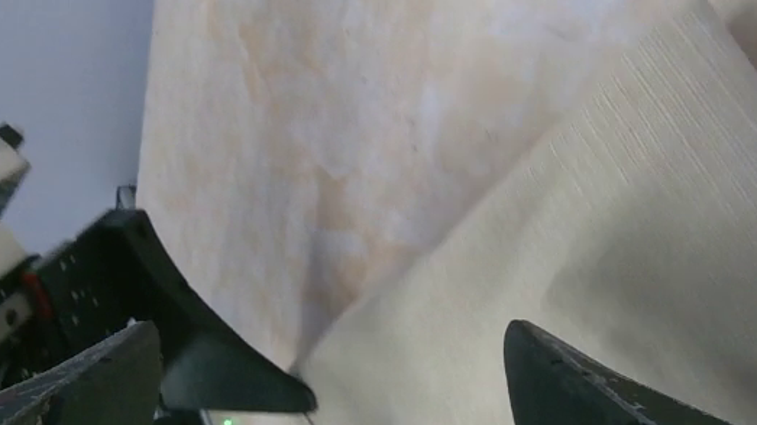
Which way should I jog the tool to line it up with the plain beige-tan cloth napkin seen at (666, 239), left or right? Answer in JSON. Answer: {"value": "right"}
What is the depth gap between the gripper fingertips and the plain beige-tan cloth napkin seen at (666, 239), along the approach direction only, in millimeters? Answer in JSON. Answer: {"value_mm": 16}
